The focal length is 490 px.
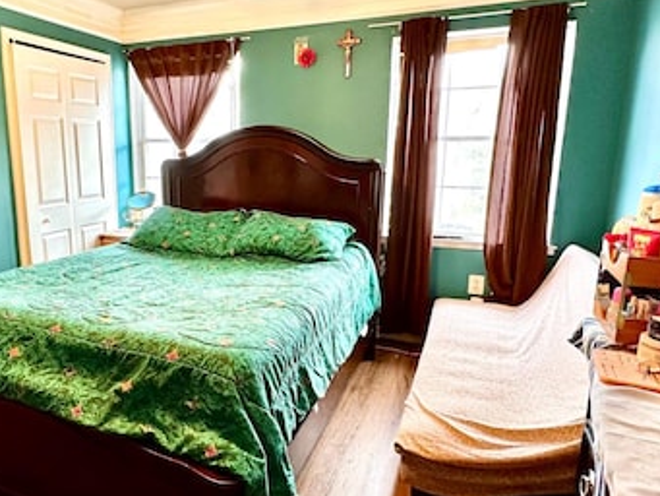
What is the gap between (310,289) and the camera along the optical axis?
219 centimetres

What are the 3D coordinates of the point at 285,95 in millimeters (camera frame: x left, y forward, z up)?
(357, 3532, 1106)

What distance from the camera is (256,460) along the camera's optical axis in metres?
1.28

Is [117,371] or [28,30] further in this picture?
[28,30]

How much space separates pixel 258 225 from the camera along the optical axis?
9.62 feet

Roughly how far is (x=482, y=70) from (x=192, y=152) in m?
2.13

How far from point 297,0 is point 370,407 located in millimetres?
2669

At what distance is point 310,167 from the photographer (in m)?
3.26

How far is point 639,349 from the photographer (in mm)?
1302

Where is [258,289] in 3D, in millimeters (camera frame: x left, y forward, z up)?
(335, 2130, -184)

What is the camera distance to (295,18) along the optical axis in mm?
3407

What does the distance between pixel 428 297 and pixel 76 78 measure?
9.66ft

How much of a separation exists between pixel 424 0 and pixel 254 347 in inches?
105

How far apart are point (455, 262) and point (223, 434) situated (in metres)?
2.48

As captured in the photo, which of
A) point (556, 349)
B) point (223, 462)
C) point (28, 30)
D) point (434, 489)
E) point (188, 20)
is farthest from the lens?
point (188, 20)

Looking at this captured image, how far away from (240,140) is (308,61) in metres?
0.72

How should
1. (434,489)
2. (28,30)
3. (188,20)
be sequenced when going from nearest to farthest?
(434,489) < (28,30) < (188,20)

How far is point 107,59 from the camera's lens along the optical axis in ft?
11.6

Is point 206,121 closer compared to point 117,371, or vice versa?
point 117,371

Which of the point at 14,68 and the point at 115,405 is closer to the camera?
the point at 115,405

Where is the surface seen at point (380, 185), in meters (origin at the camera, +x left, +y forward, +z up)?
(-0.28, 3.21, 0.40)

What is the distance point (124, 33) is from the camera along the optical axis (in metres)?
3.67

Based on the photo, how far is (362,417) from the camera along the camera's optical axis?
2.60 m
